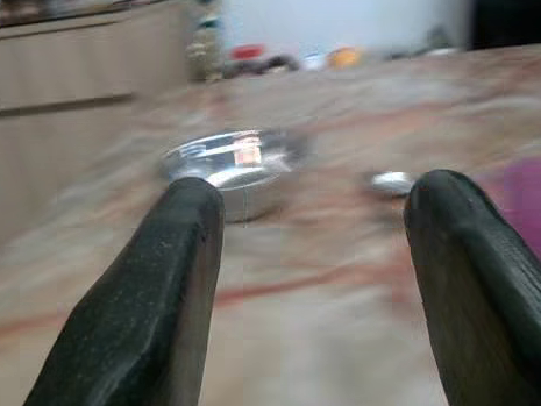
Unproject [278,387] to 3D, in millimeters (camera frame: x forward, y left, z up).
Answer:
(257, -5, -99)

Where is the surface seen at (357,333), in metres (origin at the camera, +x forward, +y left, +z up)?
(0.284, -0.052, -0.078)

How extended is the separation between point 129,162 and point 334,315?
1.307 feet

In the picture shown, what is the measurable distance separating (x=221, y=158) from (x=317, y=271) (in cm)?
18.7

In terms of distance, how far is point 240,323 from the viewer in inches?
12.03

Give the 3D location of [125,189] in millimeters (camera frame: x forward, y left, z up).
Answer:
(529, 161, 16)

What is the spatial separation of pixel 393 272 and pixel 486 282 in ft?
0.889

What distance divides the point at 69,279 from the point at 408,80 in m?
0.651

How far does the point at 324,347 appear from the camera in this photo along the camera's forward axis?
27.7cm

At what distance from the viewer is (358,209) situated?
41.0 centimetres

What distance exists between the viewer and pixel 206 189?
0.096 m

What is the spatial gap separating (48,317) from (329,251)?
0.209 m

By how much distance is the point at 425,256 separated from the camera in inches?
3.59

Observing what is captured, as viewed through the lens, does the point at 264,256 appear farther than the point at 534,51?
No

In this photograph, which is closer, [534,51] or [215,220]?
[215,220]

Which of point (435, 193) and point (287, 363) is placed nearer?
point (435, 193)

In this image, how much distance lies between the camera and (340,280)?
32.9 cm

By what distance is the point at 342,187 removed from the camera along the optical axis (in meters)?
0.448

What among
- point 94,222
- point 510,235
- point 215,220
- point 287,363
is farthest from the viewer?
point 94,222

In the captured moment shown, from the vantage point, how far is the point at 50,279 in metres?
0.388

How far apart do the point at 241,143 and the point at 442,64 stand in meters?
0.582

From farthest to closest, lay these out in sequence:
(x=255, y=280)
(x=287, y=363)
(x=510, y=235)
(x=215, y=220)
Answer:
(x=255, y=280), (x=287, y=363), (x=215, y=220), (x=510, y=235)

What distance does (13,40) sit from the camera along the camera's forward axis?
0.935 meters
